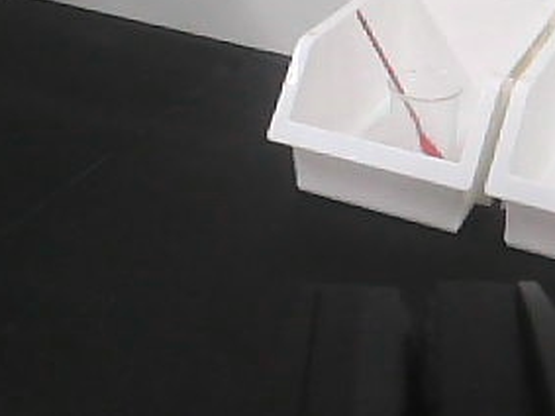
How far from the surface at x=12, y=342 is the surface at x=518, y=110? 0.335 m
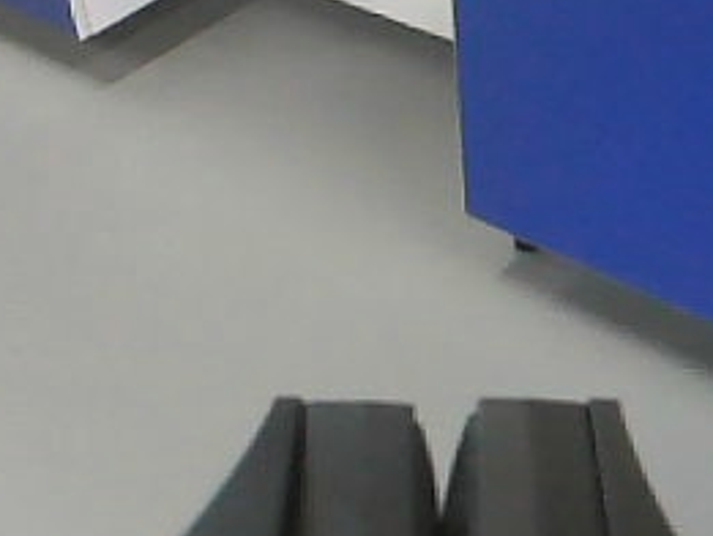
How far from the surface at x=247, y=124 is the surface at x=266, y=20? 0.293 m
